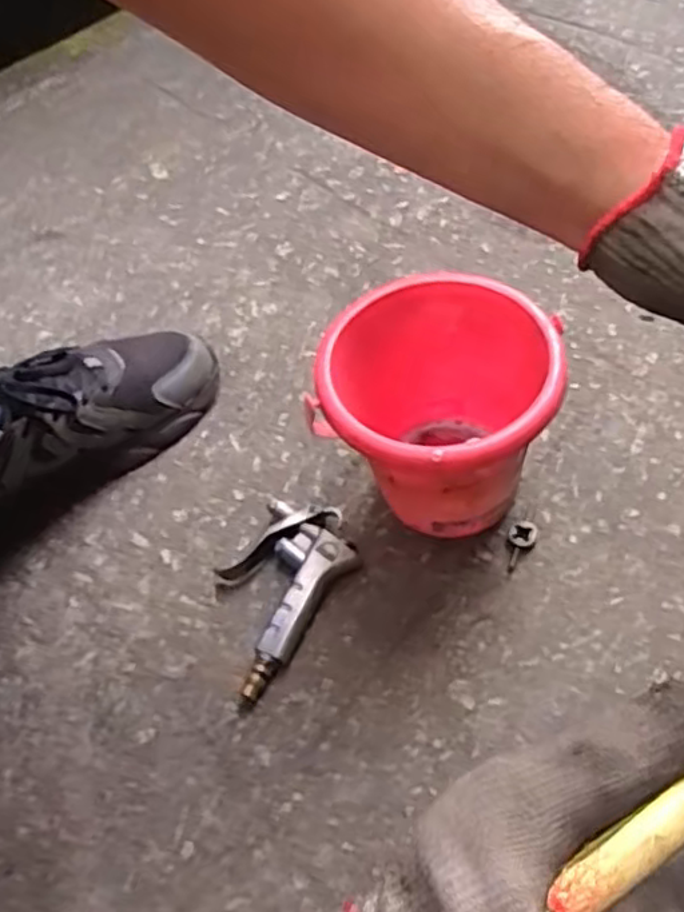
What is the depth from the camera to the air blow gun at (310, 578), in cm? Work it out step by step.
Edge pixels: (352, 544), (238, 709)
Actual size across the line of sight ≈ 13.2 cm
Apparent size = sqrt((352 - 238)^2 + (709 - 544)^2) = 201 px
Focal length ≈ 790 px
Depth = focal length * actual size / apparent size = 790 * 13.2 / 201 = 51.9 cm
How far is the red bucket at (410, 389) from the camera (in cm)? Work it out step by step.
Edge pixels: (442, 272), (442, 539)
Actual size across the line of sight ≈ 17.7 cm
Apparent size = 539 - 272 = 267 px
Depth = focal length * actual size / apparent size = 790 * 17.7 / 267 = 52.4 cm
